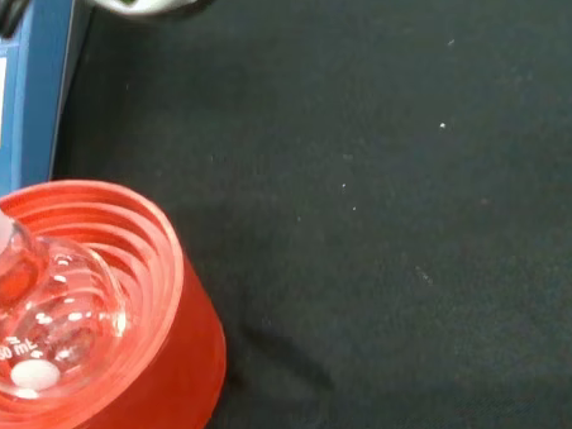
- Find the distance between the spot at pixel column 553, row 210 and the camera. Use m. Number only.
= 0.276
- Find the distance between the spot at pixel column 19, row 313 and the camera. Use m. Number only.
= 0.217
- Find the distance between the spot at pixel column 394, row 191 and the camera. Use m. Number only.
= 0.295
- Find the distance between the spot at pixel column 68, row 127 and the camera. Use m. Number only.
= 0.354
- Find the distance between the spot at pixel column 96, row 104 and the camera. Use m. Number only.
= 0.360
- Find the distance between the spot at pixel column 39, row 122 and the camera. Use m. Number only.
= 0.307
